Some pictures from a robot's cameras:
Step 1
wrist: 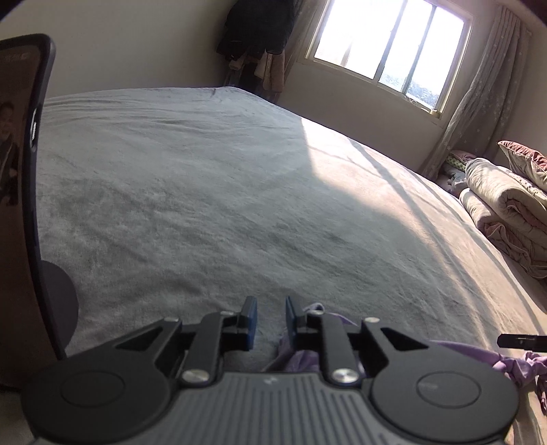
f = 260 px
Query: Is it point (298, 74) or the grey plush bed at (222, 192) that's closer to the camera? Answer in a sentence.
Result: I'd say the grey plush bed at (222, 192).
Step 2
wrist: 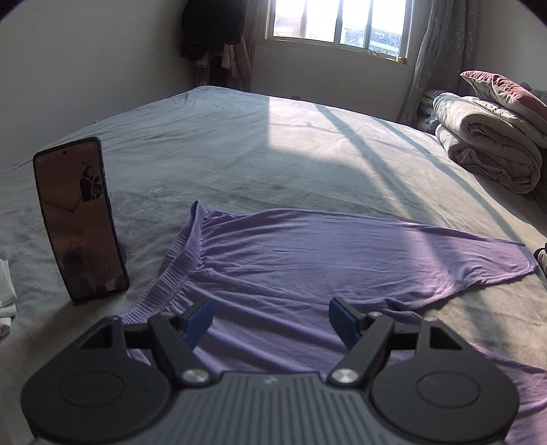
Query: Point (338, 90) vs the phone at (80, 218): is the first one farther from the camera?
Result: Yes.
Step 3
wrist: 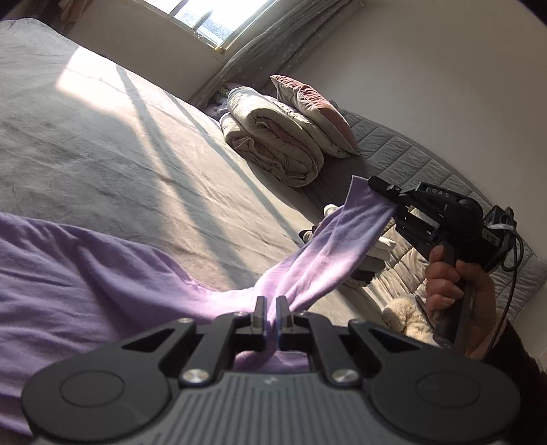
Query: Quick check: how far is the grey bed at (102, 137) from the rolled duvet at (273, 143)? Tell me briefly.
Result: Around 872 mm.
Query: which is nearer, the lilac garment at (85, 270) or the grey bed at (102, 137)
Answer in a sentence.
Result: The nearer one is the lilac garment.
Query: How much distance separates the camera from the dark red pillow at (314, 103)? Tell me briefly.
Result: Somewhere near 1107 mm.
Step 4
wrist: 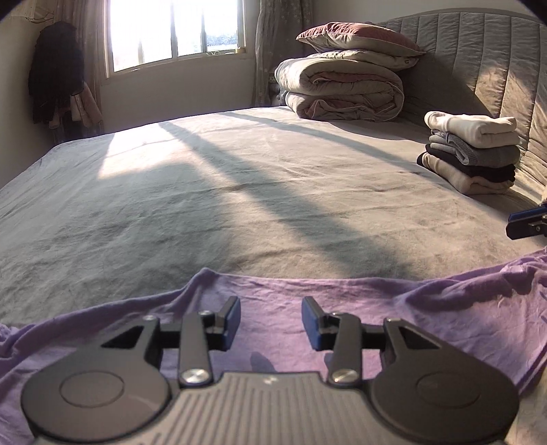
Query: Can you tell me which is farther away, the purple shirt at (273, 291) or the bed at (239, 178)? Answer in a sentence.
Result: I'd go with the bed.
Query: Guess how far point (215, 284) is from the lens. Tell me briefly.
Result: Roughly 214 mm.
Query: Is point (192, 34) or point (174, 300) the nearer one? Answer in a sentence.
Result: Point (174, 300) sits closer.
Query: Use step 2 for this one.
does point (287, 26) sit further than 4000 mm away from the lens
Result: No.
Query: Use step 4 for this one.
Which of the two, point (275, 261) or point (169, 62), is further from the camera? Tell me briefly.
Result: Probably point (169, 62).
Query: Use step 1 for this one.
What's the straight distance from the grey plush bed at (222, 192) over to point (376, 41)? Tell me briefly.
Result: 2570 mm or so.
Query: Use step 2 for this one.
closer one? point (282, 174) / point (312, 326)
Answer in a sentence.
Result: Point (312, 326) is the nearer one.
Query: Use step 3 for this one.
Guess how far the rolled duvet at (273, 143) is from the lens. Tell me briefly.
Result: About 1120 mm from the camera.
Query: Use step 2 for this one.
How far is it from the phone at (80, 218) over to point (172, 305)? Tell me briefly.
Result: About 127 mm.
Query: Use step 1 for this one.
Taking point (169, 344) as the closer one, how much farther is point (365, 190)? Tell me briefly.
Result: Something like 446 mm.
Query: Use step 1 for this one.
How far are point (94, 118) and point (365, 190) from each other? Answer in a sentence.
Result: It's about 605 mm.
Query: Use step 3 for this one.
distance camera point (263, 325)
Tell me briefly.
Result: About 106 mm.
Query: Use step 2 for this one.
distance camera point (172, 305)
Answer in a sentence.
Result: I'd say 226 mm.
